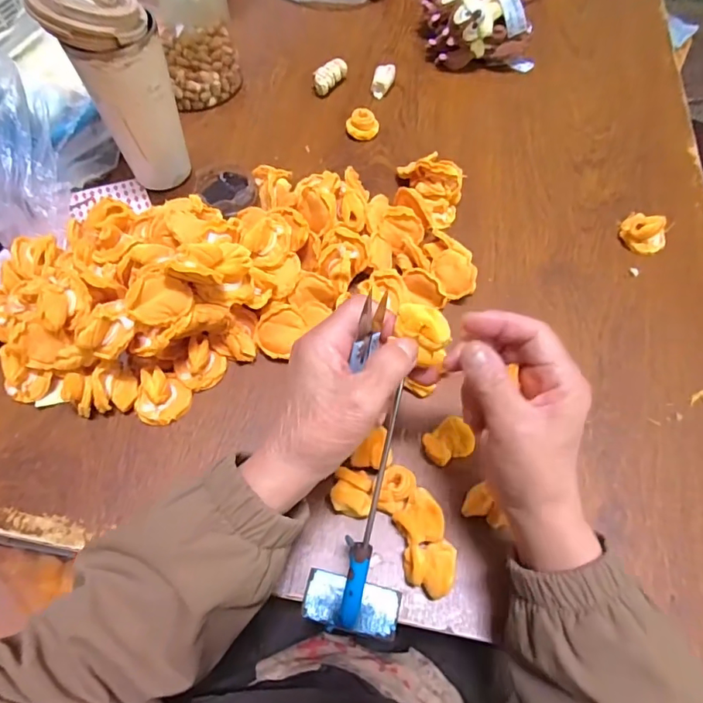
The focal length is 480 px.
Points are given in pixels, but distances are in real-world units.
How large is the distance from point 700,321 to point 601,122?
0.301 m

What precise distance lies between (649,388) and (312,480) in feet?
1.112

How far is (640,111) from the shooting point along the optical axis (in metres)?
0.627

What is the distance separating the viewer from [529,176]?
0.565 meters

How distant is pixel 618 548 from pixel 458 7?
0.638m

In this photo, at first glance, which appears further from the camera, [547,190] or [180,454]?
[547,190]

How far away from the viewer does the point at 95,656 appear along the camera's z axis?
26.5 centimetres

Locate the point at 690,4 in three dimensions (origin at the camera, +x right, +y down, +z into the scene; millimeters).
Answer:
(1429, -1465, 2035)

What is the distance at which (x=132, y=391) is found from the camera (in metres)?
0.416

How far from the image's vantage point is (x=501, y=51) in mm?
652

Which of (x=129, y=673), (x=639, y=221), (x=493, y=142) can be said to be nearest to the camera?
(x=129, y=673)

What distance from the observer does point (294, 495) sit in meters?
0.276

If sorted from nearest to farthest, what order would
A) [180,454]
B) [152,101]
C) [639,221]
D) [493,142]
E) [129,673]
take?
[129,673] < [180,454] < [152,101] < [639,221] < [493,142]

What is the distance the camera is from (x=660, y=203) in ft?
1.789

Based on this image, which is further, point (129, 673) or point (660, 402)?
point (660, 402)

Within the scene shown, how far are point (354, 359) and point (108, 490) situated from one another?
0.786 ft

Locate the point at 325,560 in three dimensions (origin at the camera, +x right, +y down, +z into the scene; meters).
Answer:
(-0.020, 0.158, 0.366)

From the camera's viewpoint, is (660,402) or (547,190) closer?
(660,402)

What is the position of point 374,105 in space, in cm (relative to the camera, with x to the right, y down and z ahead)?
(2.9, -31.7, 62.3)

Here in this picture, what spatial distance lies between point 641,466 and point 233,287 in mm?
374

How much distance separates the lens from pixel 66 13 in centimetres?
36.9

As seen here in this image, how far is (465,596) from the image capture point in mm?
356

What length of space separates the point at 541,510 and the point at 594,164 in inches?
18.90
